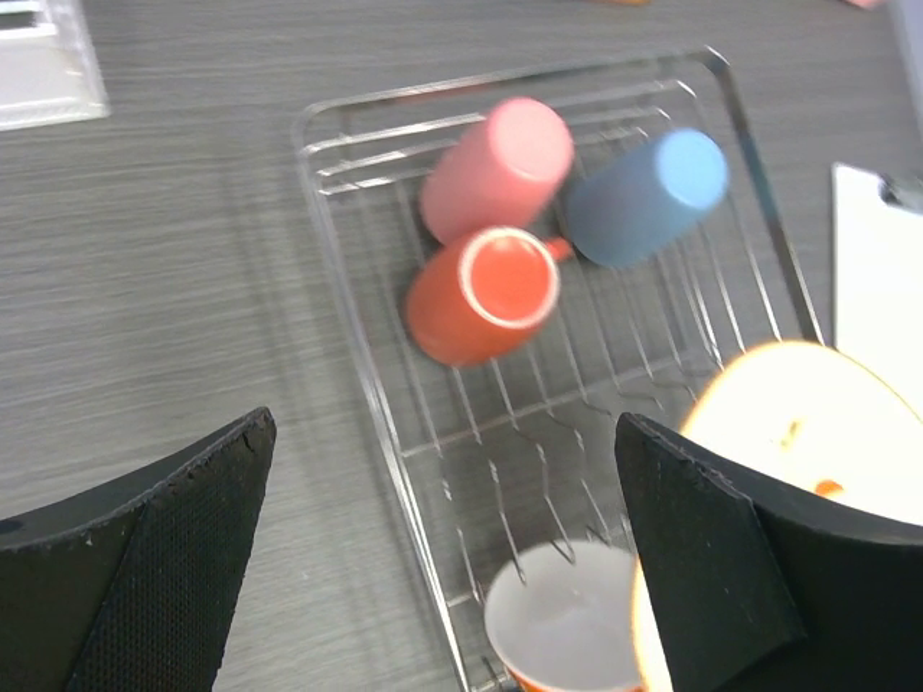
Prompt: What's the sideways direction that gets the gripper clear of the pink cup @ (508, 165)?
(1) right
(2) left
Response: (2) left

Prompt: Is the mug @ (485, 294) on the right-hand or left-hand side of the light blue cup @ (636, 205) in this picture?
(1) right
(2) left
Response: (2) left

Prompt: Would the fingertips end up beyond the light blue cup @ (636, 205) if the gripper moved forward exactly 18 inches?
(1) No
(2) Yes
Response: (2) Yes

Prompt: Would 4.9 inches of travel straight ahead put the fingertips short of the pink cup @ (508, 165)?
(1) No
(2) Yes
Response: (2) Yes

